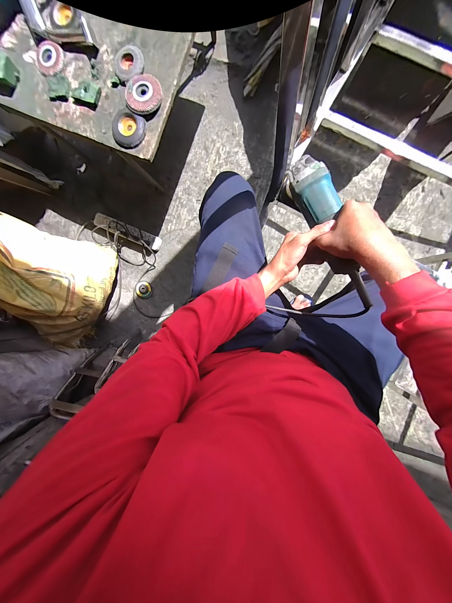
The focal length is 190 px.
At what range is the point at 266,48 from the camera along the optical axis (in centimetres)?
77.6

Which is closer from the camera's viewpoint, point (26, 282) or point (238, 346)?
point (238, 346)

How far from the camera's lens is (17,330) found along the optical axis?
42.17 inches

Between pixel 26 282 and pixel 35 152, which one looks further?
pixel 35 152

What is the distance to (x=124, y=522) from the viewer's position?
0.354 feet

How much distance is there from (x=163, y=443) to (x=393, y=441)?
1.230m

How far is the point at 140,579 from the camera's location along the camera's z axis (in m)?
0.097

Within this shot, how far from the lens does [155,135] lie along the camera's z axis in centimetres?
51.1

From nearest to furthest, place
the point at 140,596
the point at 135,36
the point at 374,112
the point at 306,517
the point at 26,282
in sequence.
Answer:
1. the point at 140,596
2. the point at 306,517
3. the point at 135,36
4. the point at 26,282
5. the point at 374,112

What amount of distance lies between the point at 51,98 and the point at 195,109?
0.582 metres

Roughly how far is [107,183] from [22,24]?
450 mm

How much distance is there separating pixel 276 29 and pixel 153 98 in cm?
71.9

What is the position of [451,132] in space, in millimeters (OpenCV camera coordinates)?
(911, -684, 768)

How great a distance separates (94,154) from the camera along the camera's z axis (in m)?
0.927

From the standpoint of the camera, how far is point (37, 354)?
77.7cm

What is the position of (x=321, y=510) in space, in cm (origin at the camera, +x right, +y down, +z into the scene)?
(6.9, 15.1, 13.7)

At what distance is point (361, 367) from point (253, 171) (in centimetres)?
88.5

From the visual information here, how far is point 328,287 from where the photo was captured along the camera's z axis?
884 millimetres

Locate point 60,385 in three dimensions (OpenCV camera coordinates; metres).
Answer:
(-0.649, 0.329, 0.747)

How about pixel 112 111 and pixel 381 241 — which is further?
pixel 112 111

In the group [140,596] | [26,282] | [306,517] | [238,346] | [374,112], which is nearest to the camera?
[140,596]

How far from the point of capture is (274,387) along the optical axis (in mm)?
246

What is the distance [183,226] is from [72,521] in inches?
37.61
